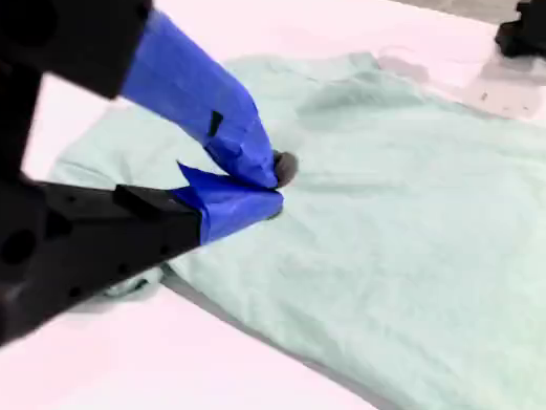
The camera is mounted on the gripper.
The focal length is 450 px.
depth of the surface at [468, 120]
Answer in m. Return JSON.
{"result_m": 0.233}
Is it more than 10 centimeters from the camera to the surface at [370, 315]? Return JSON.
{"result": true}
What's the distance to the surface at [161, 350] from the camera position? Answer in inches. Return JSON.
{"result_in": 6.4}
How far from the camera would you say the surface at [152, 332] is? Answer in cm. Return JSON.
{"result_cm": 16.9}
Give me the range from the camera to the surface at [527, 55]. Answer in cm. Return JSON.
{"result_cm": 28.1}
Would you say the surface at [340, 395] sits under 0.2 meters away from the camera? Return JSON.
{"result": true}
